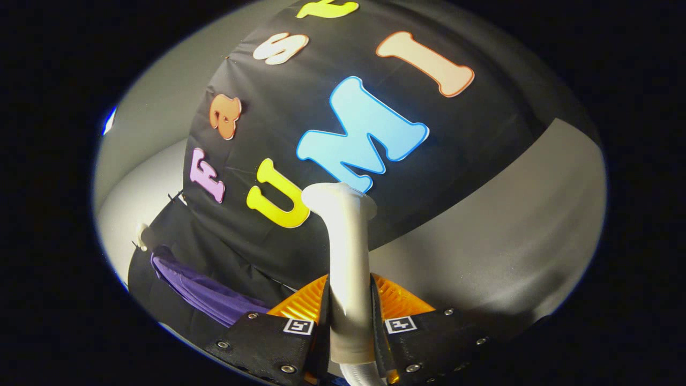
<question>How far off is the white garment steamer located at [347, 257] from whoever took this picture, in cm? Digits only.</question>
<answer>12.3</answer>
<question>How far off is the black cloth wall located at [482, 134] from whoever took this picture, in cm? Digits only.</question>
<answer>35.0</answer>
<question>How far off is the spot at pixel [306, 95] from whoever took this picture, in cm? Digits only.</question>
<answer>43.4</answer>
